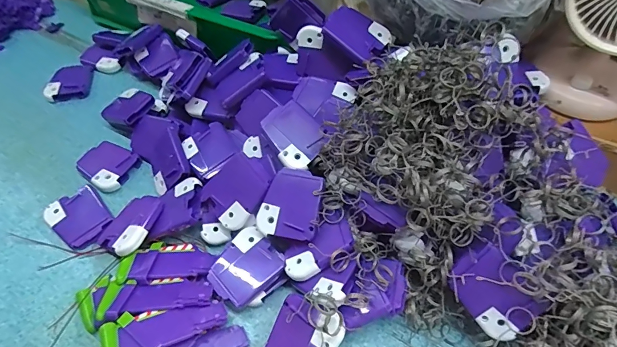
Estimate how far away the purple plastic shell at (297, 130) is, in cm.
36.1
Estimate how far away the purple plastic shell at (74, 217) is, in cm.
38.2
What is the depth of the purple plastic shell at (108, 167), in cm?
42.5
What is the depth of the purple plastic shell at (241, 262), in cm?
33.5
